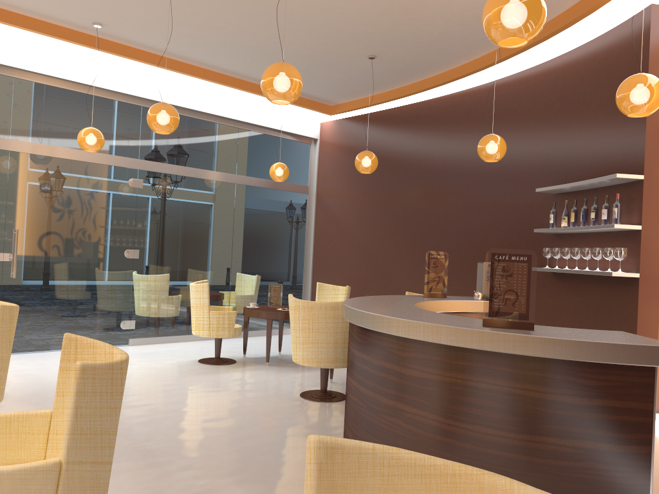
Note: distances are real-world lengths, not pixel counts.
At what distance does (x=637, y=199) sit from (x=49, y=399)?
5.57 metres

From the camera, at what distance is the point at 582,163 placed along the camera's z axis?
5948 mm

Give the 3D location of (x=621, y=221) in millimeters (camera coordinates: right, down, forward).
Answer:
(2722, -237, 5311)

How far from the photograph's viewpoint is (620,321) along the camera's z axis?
207 inches

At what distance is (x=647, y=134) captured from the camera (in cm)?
503

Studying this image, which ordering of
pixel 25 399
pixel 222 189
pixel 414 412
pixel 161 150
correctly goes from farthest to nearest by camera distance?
pixel 222 189 → pixel 161 150 → pixel 25 399 → pixel 414 412

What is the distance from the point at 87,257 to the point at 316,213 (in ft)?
13.3

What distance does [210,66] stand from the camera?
8.06m

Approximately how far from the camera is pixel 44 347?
7.28 metres

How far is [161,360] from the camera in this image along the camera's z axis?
23.5ft

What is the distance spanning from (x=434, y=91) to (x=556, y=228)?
3258mm

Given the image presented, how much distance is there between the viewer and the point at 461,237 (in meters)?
7.77

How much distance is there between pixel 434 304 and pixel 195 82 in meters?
5.53

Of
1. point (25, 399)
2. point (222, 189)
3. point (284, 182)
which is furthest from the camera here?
point (284, 182)

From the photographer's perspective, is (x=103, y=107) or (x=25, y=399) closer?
(x=25, y=399)

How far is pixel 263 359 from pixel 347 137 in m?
4.18

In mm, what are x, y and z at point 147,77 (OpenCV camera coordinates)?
(-2568, -2387, 8034)

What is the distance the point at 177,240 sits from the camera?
8.52 meters

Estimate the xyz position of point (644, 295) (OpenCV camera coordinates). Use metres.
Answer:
(2.77, 0.43, 5.02)

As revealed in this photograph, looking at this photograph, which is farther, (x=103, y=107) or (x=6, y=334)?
(x=103, y=107)

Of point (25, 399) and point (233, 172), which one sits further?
point (233, 172)

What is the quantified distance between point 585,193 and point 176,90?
5.74 metres

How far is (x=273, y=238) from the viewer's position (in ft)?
32.0
